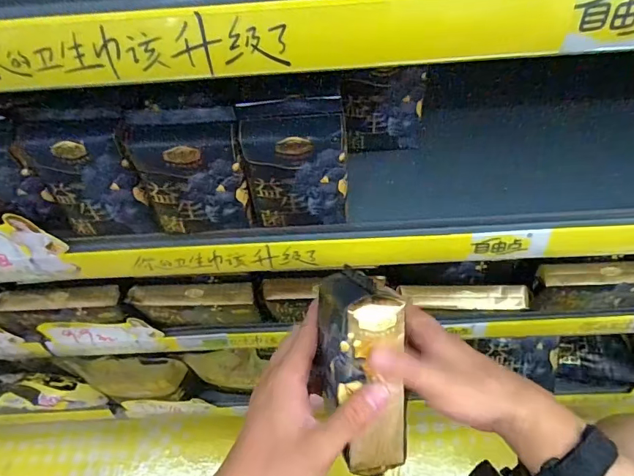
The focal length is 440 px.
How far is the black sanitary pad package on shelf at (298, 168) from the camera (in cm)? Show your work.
Endpoints: (292, 97), (292, 226)
Actual size ≈ 11.6 cm
Size in pixels = 226 − 97 = 129 px
Depth = focal length × actual size ÷ size in pixels = 440 × 11.6 ÷ 129 = 39.6 cm
